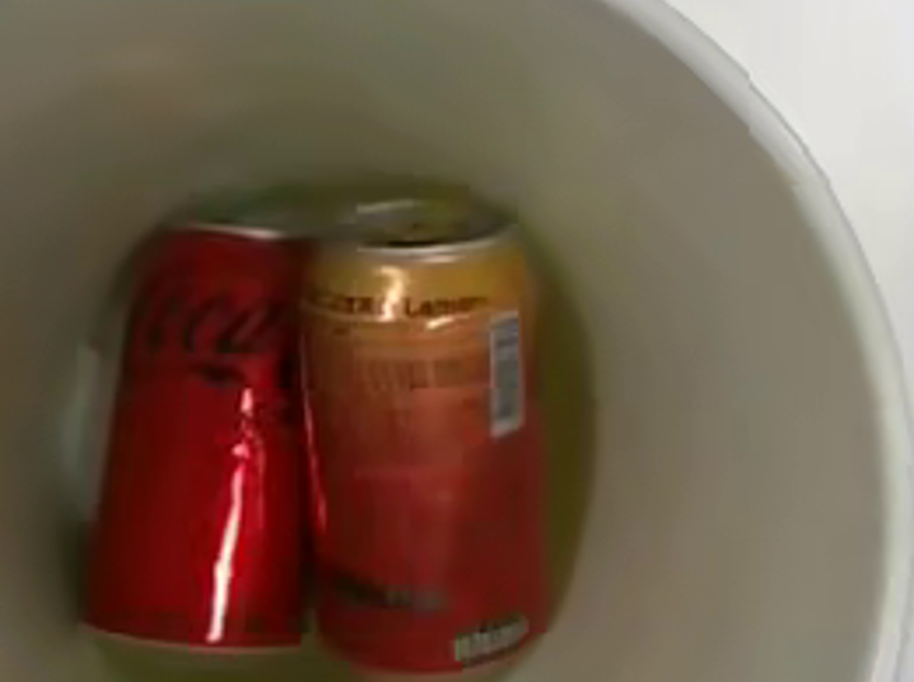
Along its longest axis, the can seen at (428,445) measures 4.8 in.
